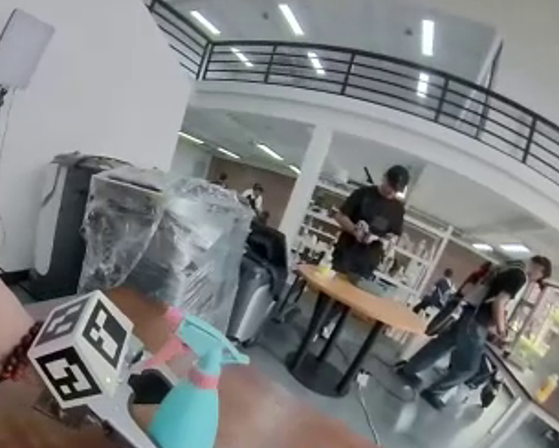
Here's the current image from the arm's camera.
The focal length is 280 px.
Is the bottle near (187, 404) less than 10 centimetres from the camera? No
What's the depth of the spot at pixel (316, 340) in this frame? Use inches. Around 99 inches.
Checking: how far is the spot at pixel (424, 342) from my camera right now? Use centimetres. Roughly 311 centimetres from the viewpoint.
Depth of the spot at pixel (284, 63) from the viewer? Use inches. About 168 inches from the camera.
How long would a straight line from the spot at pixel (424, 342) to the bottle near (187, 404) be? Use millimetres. approx 3621 millimetres
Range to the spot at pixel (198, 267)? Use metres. It's about 1.01 metres away.
